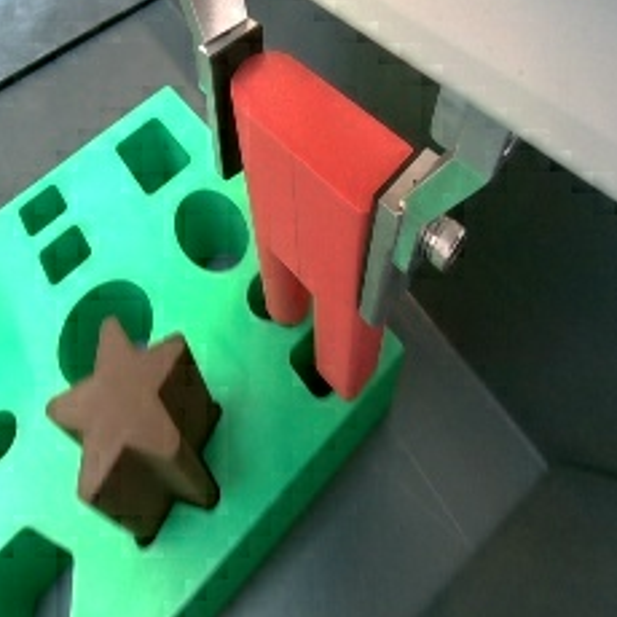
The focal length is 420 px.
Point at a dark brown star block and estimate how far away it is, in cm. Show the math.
Pixel: (143, 419)
Edges: (83, 452), (205, 391)
Size in pixels = sqrt((205 - 83)**2 + (452 - 391)**2) = 136 px
Actual size ~ 5.0 cm
Distance = focal length * actual size / size in pixels = 420 * 5.0 / 136 = 15.4 cm
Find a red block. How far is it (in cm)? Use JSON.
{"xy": [317, 164], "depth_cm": 11.6}
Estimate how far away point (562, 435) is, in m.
0.21
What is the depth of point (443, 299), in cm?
25.0
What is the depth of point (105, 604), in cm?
17.0
